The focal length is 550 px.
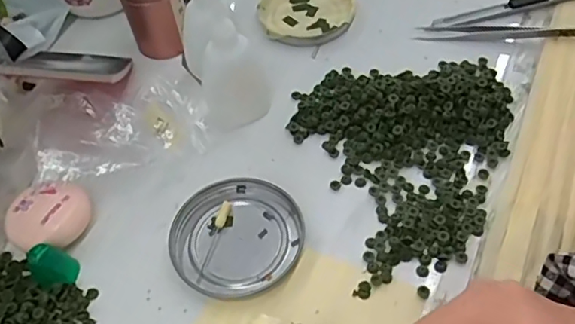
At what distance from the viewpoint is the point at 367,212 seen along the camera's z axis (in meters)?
0.348

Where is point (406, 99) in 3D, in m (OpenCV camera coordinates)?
(0.082, -0.044, 0.381)

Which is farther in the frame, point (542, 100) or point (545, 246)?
point (542, 100)

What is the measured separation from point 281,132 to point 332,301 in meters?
0.129

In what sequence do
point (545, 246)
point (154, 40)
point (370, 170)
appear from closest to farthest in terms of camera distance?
point (545, 246) < point (370, 170) < point (154, 40)

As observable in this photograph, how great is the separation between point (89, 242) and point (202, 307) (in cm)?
8.5

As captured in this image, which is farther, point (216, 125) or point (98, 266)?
point (216, 125)

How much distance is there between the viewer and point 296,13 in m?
0.471

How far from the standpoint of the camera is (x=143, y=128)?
391mm

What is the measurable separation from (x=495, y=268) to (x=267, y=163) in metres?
0.158

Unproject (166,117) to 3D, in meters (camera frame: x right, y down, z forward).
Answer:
(-0.086, -0.032, 0.398)

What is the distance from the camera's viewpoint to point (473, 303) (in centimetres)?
21.7

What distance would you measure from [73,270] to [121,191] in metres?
0.056

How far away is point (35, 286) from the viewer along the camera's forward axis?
0.324m

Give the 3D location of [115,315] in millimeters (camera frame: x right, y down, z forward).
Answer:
(-98, 87, 322)

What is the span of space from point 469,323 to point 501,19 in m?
0.319

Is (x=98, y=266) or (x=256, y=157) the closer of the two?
(x=98, y=266)

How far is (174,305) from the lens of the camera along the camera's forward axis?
1.054 feet

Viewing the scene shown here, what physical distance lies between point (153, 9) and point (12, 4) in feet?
0.442

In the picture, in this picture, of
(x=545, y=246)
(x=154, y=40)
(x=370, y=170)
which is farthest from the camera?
(x=154, y=40)

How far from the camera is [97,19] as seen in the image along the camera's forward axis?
485 millimetres

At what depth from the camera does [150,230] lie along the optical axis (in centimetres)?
35.2

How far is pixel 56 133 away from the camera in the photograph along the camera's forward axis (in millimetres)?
366
